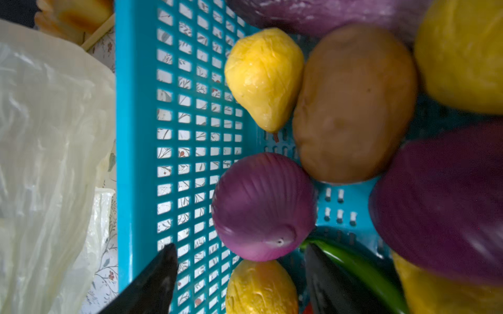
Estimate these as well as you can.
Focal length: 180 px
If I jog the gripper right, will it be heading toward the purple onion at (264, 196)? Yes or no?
yes
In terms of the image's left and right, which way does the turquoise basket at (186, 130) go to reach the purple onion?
right
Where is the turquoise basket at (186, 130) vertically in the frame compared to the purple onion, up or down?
up
